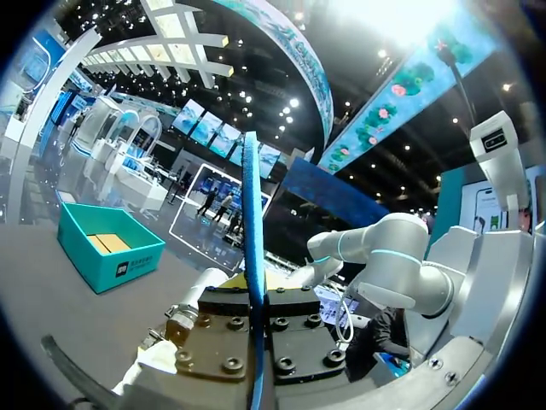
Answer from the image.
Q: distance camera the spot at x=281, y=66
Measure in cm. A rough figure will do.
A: 355
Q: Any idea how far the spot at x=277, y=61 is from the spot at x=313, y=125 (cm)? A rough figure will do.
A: 236
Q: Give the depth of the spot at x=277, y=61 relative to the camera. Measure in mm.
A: 3442
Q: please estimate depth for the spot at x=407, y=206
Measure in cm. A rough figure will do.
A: 551
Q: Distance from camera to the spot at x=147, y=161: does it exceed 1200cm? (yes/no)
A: No.
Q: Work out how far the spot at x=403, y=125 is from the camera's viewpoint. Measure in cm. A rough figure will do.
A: 337
